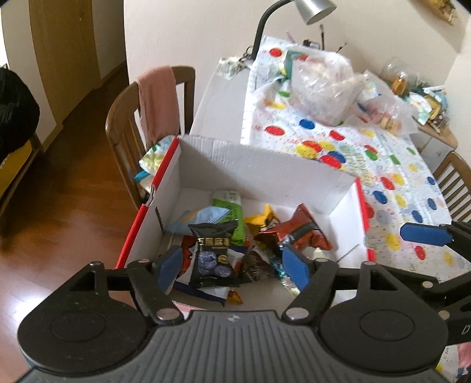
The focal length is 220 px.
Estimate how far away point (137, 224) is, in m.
0.200
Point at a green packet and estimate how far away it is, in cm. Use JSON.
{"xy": [223, 198], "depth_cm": 32.7}
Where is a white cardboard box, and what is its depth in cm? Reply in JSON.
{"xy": [197, 166], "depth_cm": 31.7}
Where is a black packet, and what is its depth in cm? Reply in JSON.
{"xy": [213, 270], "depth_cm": 21.2}
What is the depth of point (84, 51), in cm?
141.5
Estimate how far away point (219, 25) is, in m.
0.704
